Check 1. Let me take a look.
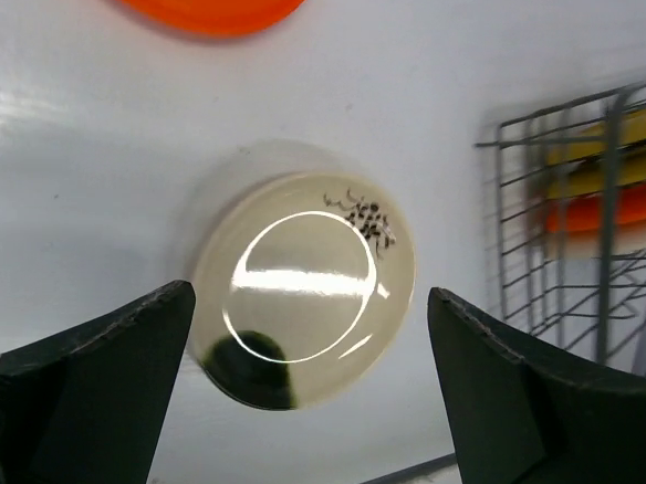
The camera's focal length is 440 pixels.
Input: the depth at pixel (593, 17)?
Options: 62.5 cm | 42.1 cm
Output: 42.1 cm
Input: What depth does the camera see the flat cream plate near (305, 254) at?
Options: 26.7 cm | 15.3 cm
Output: 26.7 cm
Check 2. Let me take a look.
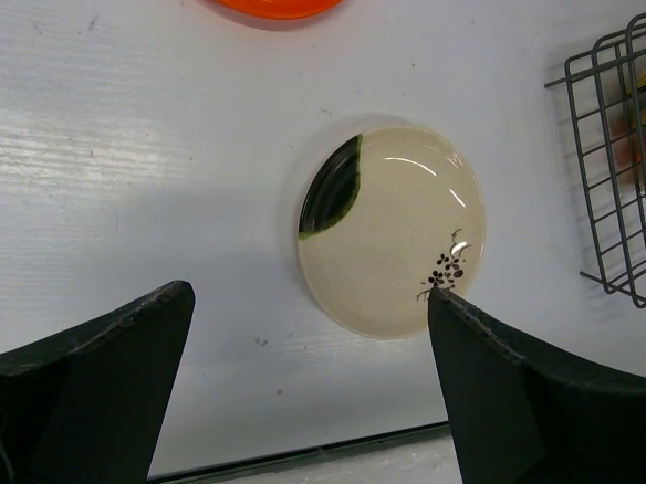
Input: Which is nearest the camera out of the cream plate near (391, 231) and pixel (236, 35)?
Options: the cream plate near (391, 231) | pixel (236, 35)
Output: pixel (236, 35)
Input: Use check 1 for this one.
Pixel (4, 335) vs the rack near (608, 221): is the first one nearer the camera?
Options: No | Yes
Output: Yes
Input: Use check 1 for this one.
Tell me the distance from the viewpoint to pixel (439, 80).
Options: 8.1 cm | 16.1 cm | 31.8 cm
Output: 31.8 cm
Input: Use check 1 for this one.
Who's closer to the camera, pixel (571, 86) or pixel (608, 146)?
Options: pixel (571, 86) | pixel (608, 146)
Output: pixel (608, 146)
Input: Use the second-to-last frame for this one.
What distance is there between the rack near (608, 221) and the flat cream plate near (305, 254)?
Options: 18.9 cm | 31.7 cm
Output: 18.9 cm
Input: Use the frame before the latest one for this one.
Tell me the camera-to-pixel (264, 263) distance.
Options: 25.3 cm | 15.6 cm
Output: 25.3 cm
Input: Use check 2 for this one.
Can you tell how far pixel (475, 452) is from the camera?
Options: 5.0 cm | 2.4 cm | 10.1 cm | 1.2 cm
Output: 10.1 cm
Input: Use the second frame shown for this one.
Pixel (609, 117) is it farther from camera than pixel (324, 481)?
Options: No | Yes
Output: Yes
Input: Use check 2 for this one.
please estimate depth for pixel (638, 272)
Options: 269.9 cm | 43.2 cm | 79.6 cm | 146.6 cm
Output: 43.2 cm
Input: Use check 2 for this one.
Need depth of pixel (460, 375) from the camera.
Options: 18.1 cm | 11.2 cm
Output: 11.2 cm
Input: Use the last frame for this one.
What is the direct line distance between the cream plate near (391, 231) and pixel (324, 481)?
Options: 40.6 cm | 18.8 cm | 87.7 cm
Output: 18.8 cm
